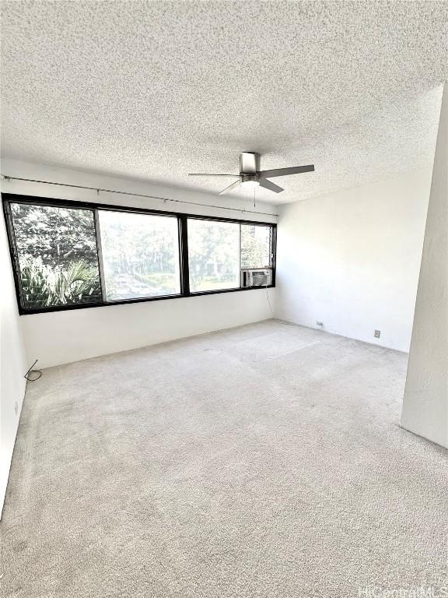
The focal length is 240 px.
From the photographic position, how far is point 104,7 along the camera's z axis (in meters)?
1.09

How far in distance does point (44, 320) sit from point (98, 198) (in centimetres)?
172

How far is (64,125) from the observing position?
6.75 feet

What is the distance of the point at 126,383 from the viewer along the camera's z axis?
271cm

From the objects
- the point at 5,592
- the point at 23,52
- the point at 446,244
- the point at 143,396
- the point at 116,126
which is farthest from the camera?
the point at 143,396

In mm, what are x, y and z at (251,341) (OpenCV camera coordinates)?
(452, 694, 4000)

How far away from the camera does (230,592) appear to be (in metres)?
0.99

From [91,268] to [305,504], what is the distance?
3.38 metres

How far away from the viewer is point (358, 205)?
3842 mm

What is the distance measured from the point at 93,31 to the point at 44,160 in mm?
2121

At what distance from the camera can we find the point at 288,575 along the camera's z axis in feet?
3.41

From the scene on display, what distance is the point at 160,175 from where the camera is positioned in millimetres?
3309

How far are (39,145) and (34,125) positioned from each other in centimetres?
43

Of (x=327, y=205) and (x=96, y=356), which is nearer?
(x=96, y=356)

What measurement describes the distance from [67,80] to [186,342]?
3.26 m

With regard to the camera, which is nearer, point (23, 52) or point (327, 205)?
point (23, 52)

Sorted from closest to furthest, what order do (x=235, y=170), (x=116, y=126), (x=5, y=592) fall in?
(x=5, y=592) < (x=116, y=126) < (x=235, y=170)

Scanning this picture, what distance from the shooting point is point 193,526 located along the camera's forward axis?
1.25 m

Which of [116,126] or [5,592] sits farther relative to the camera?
[116,126]

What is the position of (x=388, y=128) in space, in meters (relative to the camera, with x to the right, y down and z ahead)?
(1.42, -1.47, 2.10)

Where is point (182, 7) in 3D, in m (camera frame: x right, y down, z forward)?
(-0.19, -1.31, 1.10)

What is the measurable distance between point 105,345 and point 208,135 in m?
2.95

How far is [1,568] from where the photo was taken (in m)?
1.08
